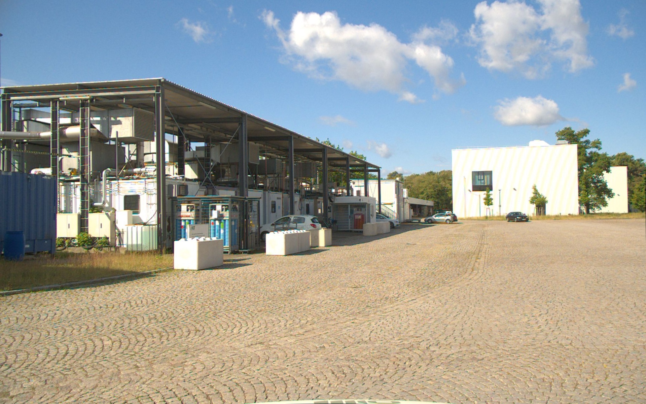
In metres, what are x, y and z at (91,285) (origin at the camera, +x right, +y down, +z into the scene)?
(-5.50, 1.93, 12.61)

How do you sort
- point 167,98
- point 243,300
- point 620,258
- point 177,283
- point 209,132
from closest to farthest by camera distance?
1. point 243,300
2. point 177,283
3. point 620,258
4. point 167,98
5. point 209,132

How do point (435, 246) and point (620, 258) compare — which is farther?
point (435, 246)

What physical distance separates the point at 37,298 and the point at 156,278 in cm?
336

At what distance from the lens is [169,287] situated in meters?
12.3

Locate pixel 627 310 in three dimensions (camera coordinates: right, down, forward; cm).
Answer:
(443, 158, 805)

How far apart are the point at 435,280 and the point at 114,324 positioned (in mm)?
7539

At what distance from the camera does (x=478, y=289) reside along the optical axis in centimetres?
1119

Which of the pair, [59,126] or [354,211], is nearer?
[59,126]

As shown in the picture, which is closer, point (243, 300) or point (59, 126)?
point (243, 300)

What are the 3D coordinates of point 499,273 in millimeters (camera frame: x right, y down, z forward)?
(4438, 1848, 14069)

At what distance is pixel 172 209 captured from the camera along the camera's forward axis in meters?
23.5

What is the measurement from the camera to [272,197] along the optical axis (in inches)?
1534

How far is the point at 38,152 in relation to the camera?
2573 centimetres

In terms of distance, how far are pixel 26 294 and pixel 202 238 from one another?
6.20 metres

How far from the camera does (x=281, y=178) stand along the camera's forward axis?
153 ft

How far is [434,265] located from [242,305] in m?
8.58

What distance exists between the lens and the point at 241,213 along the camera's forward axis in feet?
75.9

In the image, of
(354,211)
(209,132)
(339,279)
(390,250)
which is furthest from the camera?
(354,211)

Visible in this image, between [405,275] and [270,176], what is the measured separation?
3351cm

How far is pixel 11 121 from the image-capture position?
2491 cm

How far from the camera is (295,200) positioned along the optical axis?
4393 centimetres

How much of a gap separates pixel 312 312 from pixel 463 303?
2.62 metres
